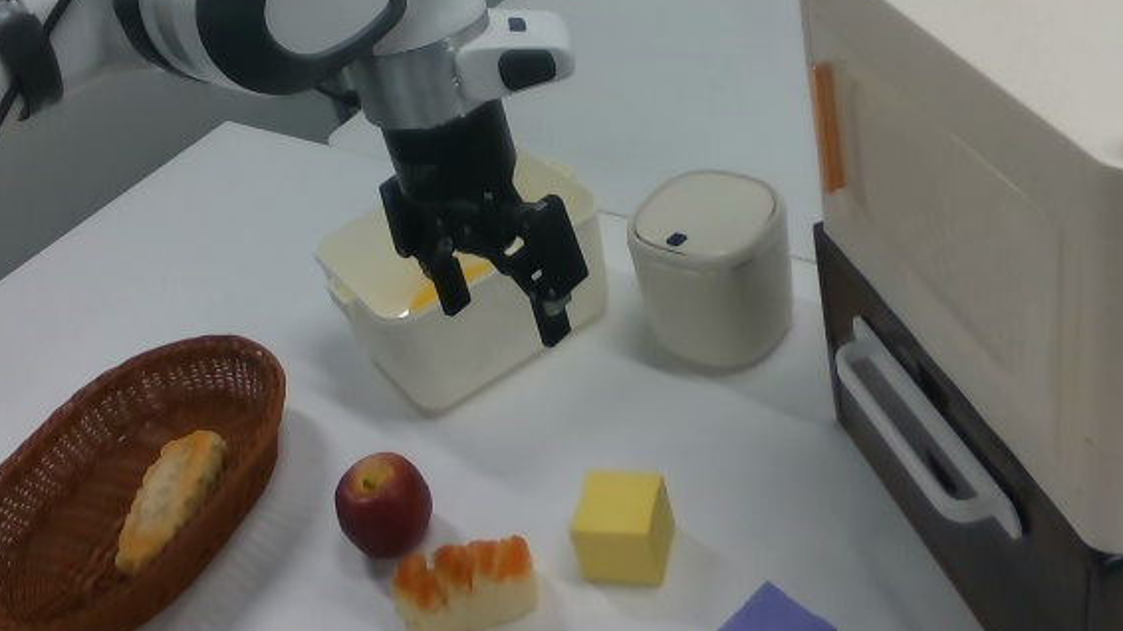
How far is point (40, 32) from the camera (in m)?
0.629
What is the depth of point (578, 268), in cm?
72.9
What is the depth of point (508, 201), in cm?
72.9
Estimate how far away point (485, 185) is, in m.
0.713
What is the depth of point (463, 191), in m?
0.710
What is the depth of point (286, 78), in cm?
60.3
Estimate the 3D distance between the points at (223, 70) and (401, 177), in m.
0.157
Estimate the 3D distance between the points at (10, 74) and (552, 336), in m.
0.349
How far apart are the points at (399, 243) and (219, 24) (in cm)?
26.7
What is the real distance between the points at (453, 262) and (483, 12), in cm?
20.0
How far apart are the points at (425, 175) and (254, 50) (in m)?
0.153
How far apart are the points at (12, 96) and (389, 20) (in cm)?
19.8
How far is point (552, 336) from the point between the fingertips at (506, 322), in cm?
5.0
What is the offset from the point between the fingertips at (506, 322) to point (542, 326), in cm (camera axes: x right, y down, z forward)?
2.3, -0.3, -4.6
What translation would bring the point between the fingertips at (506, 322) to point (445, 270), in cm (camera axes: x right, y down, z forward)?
-4.2, -3.3, 1.2
